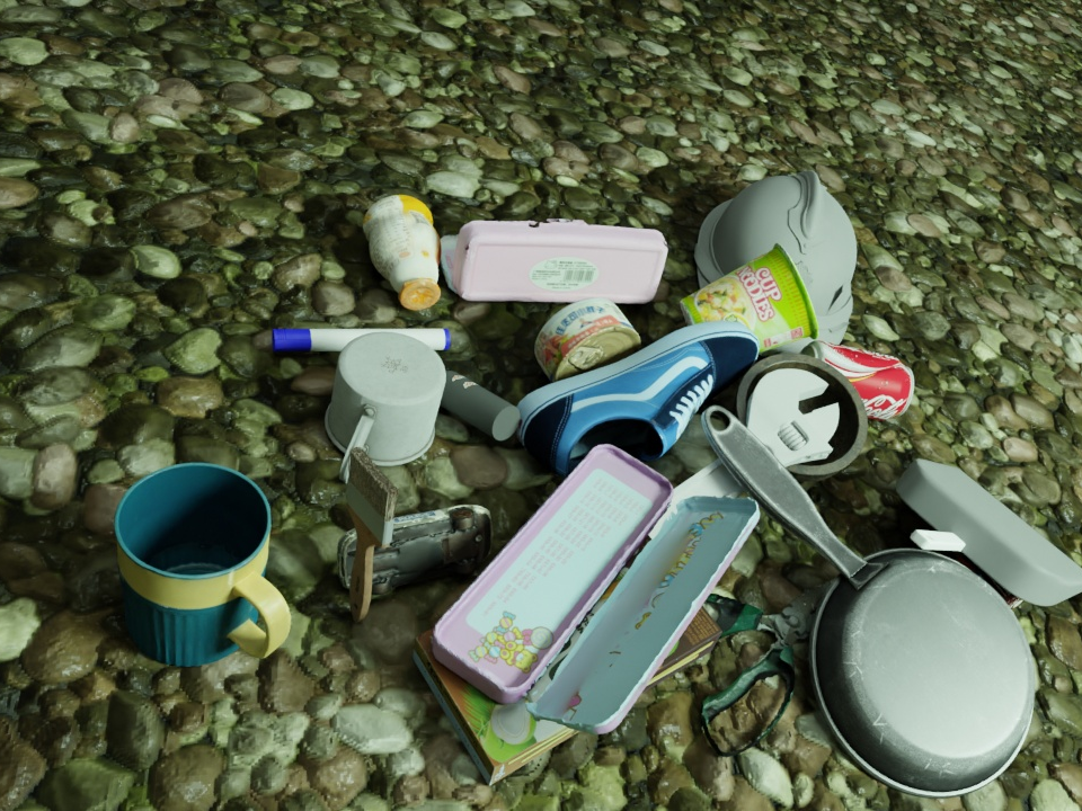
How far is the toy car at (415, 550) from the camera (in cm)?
73.0
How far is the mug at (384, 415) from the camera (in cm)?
78.4
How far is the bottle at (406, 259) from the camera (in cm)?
92.0
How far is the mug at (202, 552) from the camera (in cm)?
62.7
